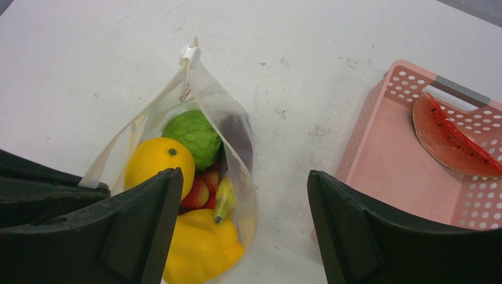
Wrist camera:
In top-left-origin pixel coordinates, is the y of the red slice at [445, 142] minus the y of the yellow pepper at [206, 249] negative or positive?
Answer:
negative
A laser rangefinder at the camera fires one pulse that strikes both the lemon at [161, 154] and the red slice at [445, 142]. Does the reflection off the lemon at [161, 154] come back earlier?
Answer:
yes
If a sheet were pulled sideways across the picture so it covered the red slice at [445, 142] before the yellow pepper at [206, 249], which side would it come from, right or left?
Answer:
right
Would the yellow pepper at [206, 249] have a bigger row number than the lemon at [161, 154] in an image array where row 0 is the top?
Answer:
yes
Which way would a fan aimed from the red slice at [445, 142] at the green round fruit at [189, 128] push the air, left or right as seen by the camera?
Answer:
left
